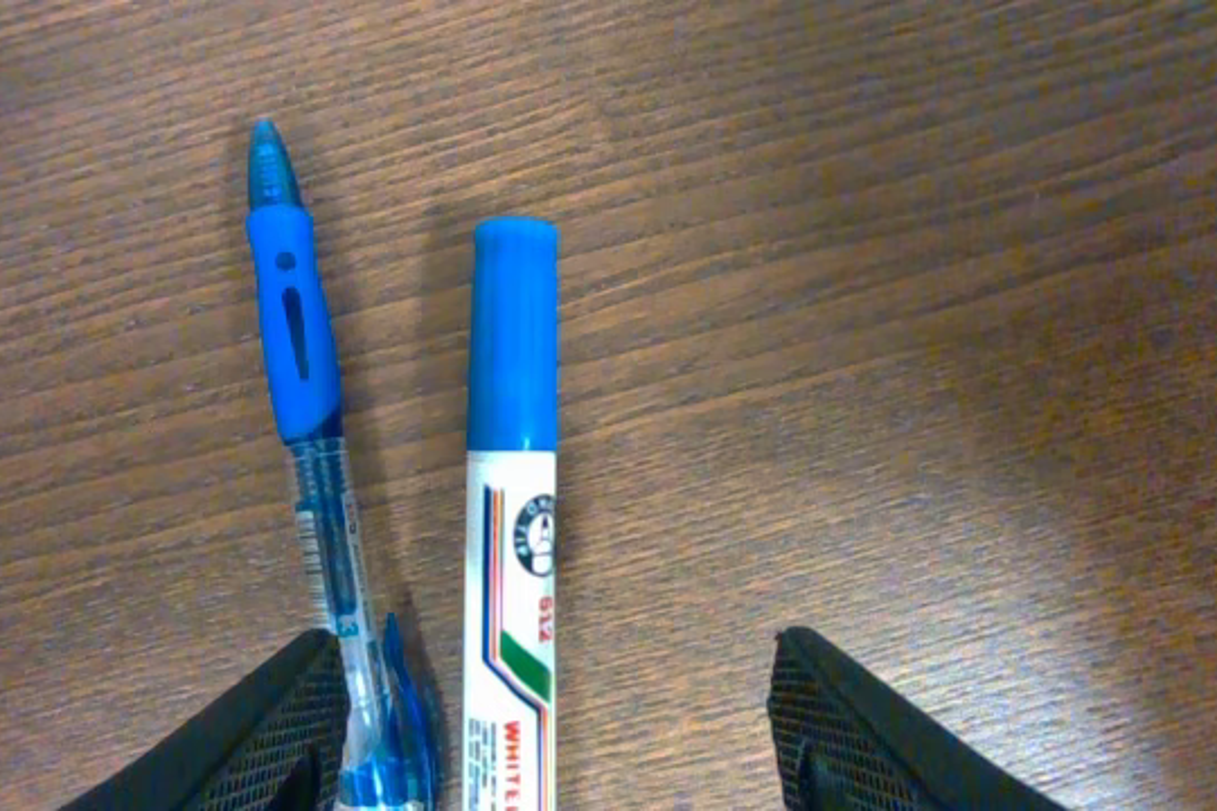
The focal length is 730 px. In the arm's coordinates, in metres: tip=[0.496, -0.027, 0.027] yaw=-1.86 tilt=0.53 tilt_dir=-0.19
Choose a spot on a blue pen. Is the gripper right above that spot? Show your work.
Blue pen: at (388, 764)
Spot straight below the gripper: (572, 609)
Offset right in the picture ≈ -0.031 m
Offset up in the picture ≈ -0.024 m
Picture right, in the arm's axes = (cos(yaw), sin(yaw)) = (cos(-1.86), sin(-1.86)) = (-0.285, -0.958)
Picture up, in the arm's axes = (-sin(yaw), cos(yaw)) = (0.958, -0.285)
Move = offset right × picture right + offset up × picture up = -0.031 × (-0.285, -0.958) + (-0.024) × (0.958, -0.285) = (-0.014, 0.037) m
Goal = tip + move = (0.496, -0.027) + (-0.014, 0.037) = (0.482, 0.010) m
Length of the move = √((-0.014)² + 0.037²) = 0.040 m
Lined up (within 0.02 m)? 0.040 ≥ 0.02, so no
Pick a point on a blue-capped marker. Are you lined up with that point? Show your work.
Blue-capped marker: at (508, 731)
Spot straight below the gripper: (572, 609)
Offset right in the picture ≈ -0.010 m
Offset up in the picture ≈ -0.015 m
Picture right, in the arm's axes = (cos(yaw), sin(yaw)) = (cos(-1.86), sin(-1.86)) = (-0.285, -0.958)
Picture up, in the arm's axes = (-sin(yaw), cos(yaw)) = (0.958, -0.285)
Move = offset right × picture right + offset up × picture up = -0.010 × (-0.285, -0.958) + (-0.015) × (0.958, -0.285) = (-0.012, 0.014) m
Goal = tip + move = (0.496, -0.027) + (-0.012, 0.014) = (0.484, -0.013) m
Length of the move = √((-0.012)² + 0.014²) = 0.018 m
Lined up (within 0.02 m)? 0.018 < 0.02, so yes
